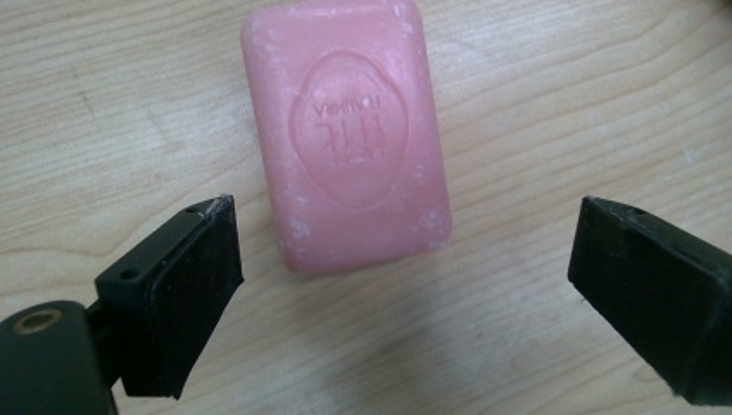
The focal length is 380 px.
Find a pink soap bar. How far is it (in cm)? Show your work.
Position in the image: (337, 54)
Opposite edges: (260, 146), (436, 117)
Apparent size = sqrt((436 - 260)**2 + (146 - 117)**2) = 178 px
Actual size ~ 5.1 cm
Depth = focal length * actual size / apparent size = 380 * 5.1 / 178 = 10.9 cm
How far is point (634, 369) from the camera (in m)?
0.15
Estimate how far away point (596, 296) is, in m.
0.09
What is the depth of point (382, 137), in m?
0.11
